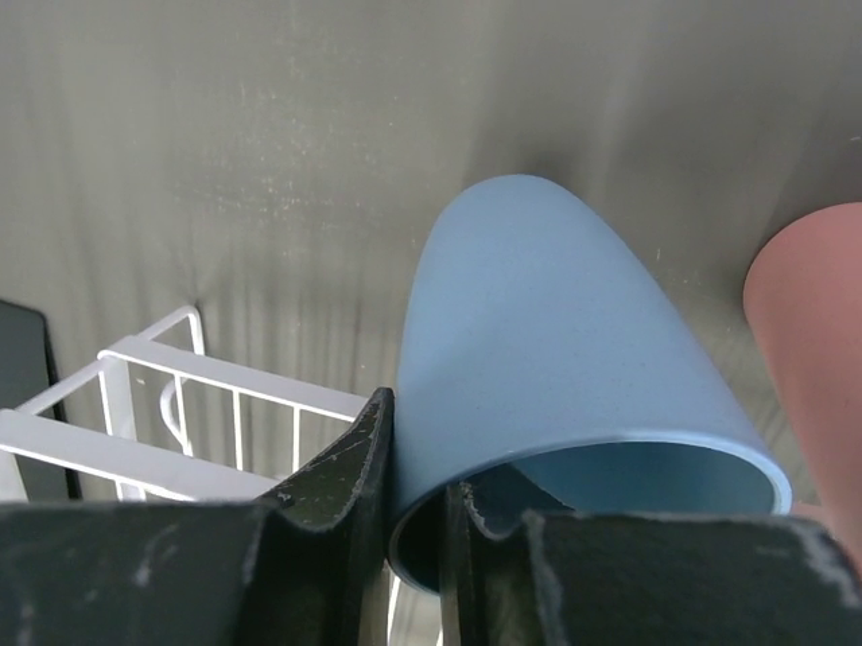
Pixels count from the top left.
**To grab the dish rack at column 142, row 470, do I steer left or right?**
left

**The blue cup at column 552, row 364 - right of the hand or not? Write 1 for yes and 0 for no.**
1

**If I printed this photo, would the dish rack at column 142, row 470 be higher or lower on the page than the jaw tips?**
lower

